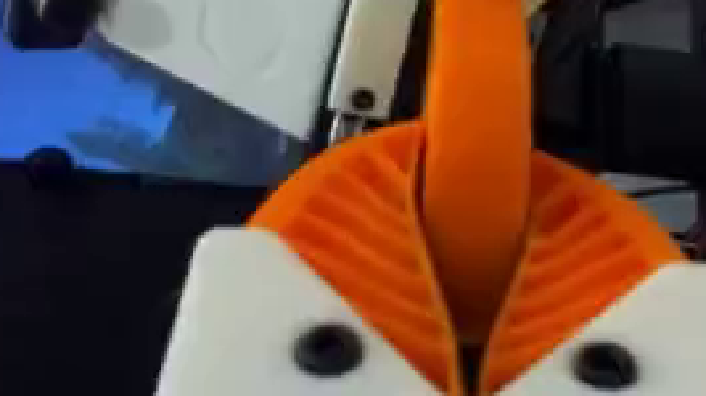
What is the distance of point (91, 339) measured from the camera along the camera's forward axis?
6.620 ft

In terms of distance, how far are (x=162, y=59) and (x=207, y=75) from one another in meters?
0.019

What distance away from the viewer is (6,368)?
198.8 cm

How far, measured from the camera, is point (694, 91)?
16.83 inches

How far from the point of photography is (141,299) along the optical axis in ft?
6.740

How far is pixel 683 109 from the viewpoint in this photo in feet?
1.393

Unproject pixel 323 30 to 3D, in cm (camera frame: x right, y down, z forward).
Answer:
(-0.9, -5.3, 30.3)

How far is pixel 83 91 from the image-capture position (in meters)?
2.506

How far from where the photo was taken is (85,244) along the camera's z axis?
6.826 ft

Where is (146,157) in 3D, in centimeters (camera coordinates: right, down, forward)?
(-51.0, -10.7, 247.3)

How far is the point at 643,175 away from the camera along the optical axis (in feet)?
1.451

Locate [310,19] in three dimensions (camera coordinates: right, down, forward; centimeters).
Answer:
(-1.3, -5.7, 30.5)

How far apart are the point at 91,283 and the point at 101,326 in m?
0.091

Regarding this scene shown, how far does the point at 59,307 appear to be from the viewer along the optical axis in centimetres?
203.2

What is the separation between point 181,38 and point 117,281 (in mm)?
1796
